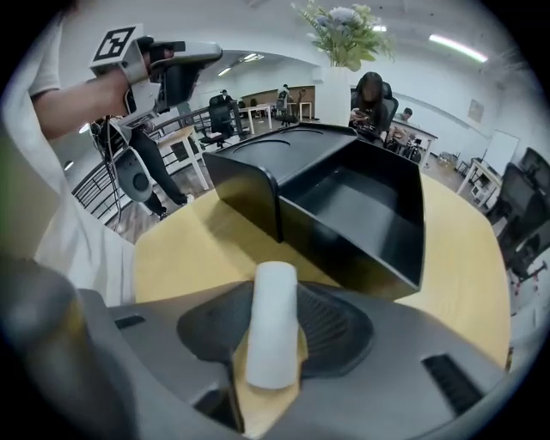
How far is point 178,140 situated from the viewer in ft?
3.550

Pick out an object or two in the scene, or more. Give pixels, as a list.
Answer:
- cylinder (271, 336)
- plant (341, 33)
- box (352, 206)

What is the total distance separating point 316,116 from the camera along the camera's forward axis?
413.6cm

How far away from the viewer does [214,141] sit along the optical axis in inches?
76.36

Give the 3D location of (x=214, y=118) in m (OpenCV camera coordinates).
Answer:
(-1.114, -1.831, 1.907)

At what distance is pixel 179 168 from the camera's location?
88.62 inches

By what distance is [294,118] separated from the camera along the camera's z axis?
2505 mm

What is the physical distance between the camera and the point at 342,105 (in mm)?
3277

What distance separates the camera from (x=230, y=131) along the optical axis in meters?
2.004
